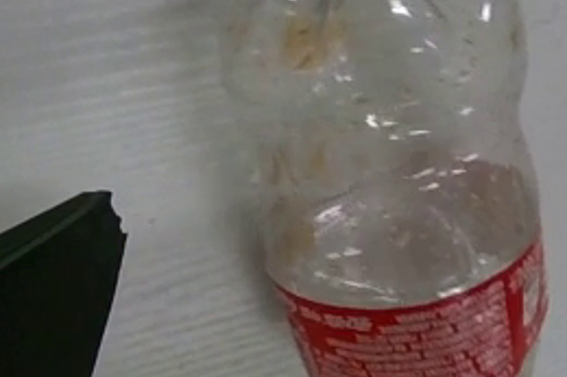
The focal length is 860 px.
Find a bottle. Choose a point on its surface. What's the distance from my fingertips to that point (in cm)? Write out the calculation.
Where the fingertips would meet: pixel (374, 210), depth ≈ 14.9 cm
Bottle: pixel (374, 49), depth ≈ 15.8 cm
Forward = object depth - fingertip depth = 15.8 - 14.9 = 0.9 cm
Right of the fingertips ≈ 0.0 cm
Down from the fingertips ≈ -2.9 cm
Straight-line distance = sqrt(forward^2 + right^2 + down^2) = sqrt(0.9^2 + 0.0^2 + (-2.9)^2) = 3.0 cm
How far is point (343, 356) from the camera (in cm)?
18.1
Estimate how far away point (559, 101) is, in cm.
24.3
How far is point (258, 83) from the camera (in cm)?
16.9
